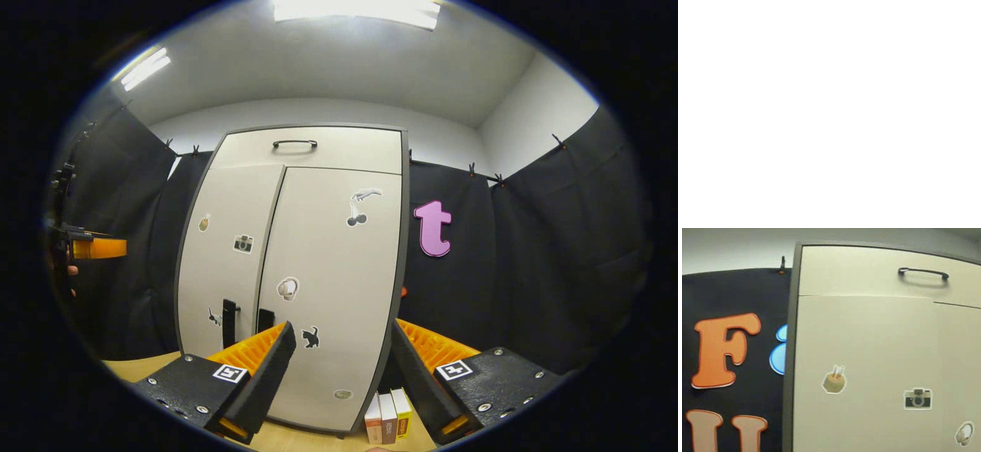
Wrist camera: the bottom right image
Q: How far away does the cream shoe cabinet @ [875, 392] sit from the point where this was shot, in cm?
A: Looks like 38.9 cm.
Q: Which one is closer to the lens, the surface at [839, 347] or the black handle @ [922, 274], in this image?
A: The surface at [839, 347].
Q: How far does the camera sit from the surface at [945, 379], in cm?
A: It's about 40.6 cm away.
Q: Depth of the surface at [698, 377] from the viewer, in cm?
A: About 78.7 cm from the camera.
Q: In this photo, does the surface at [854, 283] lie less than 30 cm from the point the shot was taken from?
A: no
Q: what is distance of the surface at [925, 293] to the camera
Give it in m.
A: About 0.463 m from the camera.
